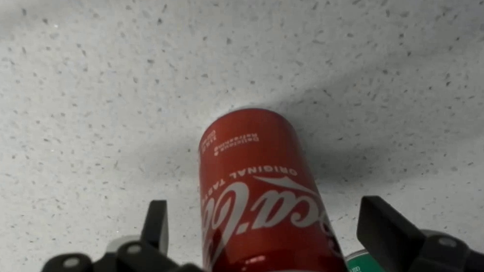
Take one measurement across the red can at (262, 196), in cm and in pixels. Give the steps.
Actual size ≈ 5.2 cm
Endpoints: (200, 200), (319, 194)
Size in the image = √((319 - 200)² + (200 - 194)²) = 119 px
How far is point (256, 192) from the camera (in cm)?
14.3
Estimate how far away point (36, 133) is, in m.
0.202
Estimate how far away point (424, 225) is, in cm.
26.5
